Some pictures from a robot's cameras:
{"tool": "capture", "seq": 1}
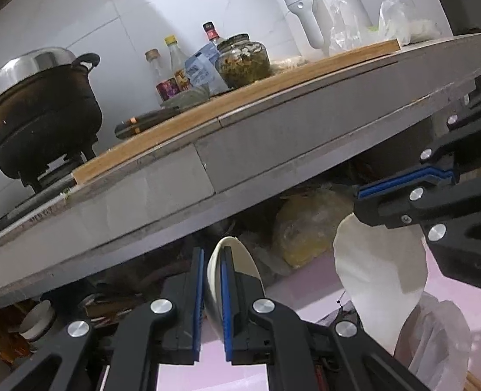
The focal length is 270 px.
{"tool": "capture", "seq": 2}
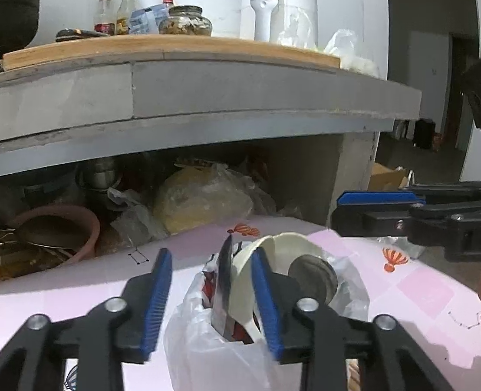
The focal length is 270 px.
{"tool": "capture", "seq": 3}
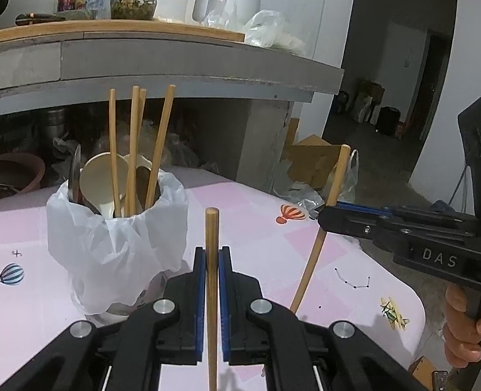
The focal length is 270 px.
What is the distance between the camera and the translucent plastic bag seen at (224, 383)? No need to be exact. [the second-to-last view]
10 cm

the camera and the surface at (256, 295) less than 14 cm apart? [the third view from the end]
Yep

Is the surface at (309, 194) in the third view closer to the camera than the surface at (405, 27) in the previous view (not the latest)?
Yep

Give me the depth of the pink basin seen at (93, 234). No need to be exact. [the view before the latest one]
47 cm

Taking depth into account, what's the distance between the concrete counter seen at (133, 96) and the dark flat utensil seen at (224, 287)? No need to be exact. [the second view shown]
20 cm

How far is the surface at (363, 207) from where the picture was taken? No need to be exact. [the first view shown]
13 cm

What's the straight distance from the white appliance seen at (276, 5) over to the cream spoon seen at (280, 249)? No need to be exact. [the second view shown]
62 cm

